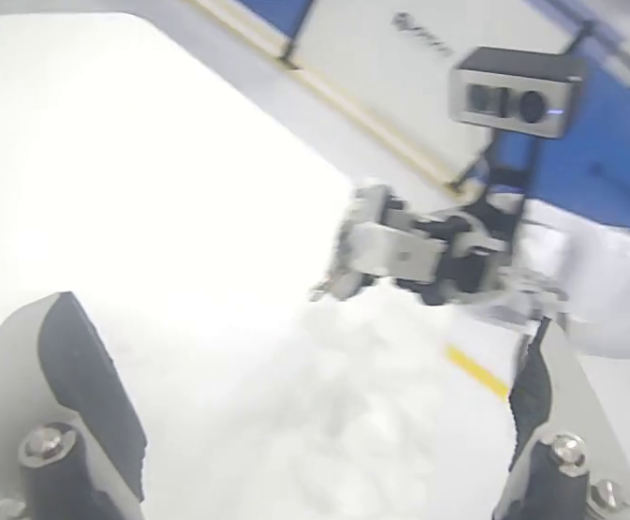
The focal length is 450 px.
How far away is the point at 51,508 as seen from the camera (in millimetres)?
63

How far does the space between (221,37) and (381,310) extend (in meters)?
2.82

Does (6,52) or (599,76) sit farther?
(599,76)

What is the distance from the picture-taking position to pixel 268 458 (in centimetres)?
27.7

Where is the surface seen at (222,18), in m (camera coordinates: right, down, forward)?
(-0.591, -1.537, 2.996)

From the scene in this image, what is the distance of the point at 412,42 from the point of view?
267.7cm

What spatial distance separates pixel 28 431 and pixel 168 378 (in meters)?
0.22

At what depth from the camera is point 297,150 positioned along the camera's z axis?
0.64 metres

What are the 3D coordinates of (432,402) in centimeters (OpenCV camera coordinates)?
(11.2, 13.5, 41.1)

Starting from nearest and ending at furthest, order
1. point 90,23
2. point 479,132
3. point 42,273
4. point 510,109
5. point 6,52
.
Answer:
point 510,109 < point 42,273 < point 6,52 < point 90,23 < point 479,132

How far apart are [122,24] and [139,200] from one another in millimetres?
362

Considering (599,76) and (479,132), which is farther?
(479,132)

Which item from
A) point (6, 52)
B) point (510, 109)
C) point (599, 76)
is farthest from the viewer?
point (599, 76)

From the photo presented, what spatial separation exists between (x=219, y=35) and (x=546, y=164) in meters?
2.15

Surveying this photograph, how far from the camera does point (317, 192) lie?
58.4 centimetres

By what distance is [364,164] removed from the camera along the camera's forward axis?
2669 millimetres

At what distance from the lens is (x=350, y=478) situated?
29.9 centimetres

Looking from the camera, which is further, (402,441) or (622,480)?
(402,441)

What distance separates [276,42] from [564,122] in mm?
3022

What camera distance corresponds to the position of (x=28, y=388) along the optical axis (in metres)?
0.07

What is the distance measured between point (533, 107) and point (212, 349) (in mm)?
249

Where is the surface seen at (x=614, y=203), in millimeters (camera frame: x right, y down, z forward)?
(1844, -350, 2696)

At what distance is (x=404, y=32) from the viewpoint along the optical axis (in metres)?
2.66
